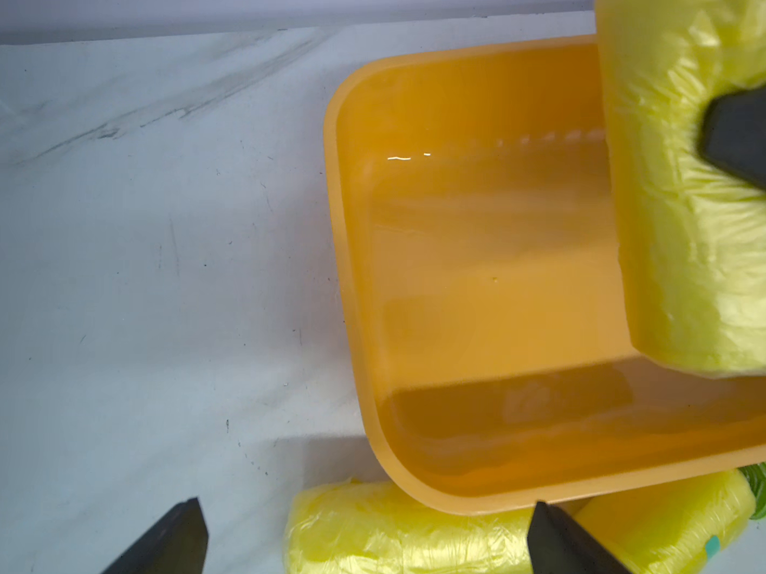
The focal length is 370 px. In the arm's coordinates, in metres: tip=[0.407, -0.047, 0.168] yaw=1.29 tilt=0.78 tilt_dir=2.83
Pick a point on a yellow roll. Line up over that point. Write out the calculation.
Yellow roll: pixel (727, 258)
Where the gripper would land: (377, 484)
Error right in the picture ≈ 0.112 m
Error up in the picture ≈ 0.073 m
Picture right, in the arm's axes = (cos(yaw), sin(yaw)) = (cos(1.29), sin(1.29)) = (0.277, 0.961)
Picture up, in the arm's axes = (-sin(yaw), cos(yaw)) = (-0.961, 0.277)
Move = error right * picture right + error up * picture up = 0.112 * (0.277, 0.961) + 0.073 * (-0.961, 0.277) = (-0.039, 0.128) m
Goal = tip + move = (0.407, -0.047) + (-0.039, 0.128) = (0.368, 0.081) m
Length of the move = sqrt((-0.039)^2 + 0.128^2) = 0.134 m
Lined up before the move (within 0.02 m)? 0.134 >= 0.02, so no
